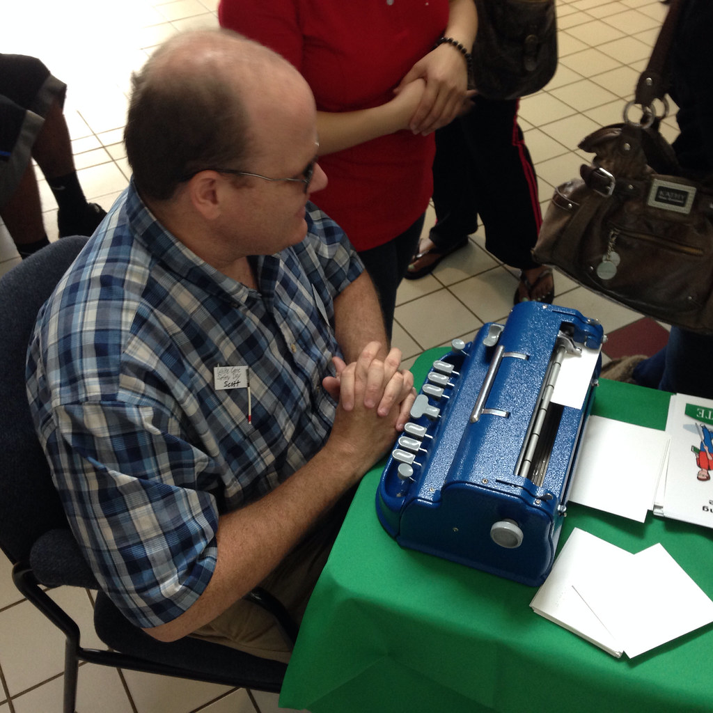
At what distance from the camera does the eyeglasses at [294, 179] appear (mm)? The distance between the lens and the eyeglasses at [294, 179] is 1182 mm.
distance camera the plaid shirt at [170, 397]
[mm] Along the camera's viewing axis, the plaid shirt at [170, 397] is 1142 mm out.
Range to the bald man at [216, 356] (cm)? Seen from the camera, the bald man at [216, 356] lies at a depth of 121 cm.
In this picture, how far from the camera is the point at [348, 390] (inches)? The z-distance from the camera to the point at [348, 390] is 50 in.
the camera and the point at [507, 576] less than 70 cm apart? no
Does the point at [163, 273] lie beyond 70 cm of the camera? yes
